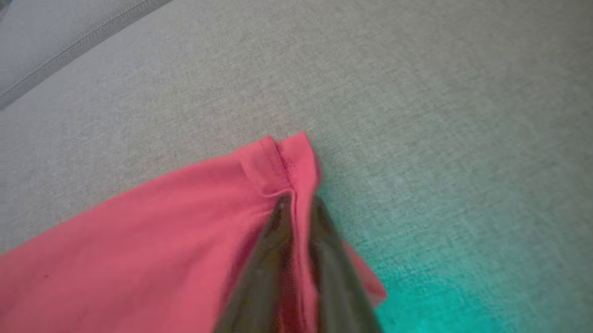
Tell me the distance from the camera to the point at (x=299, y=148).

Maybe 10.5 cm.

Can you measure the point at (x=463, y=130) to the point at (x=141, y=128)?

Best guess: 17.3 cm.

What distance is the point at (x=324, y=146) from the camera at?

Depth: 10.9 cm.

Range to the point at (x=141, y=128)?

Maybe 13.8 cm.

Let me check the distance from the point at (x=507, y=138) to the point at (x=375, y=46).

The distance is about 8.0 cm.

Relative to the camera, is the point at (x=507, y=138) farther off than the point at (x=260, y=254)? Reply YES or NO.

YES.

What depth would a depth sensor at the camera report for the point at (x=375, y=46)?

That's 12.5 cm.

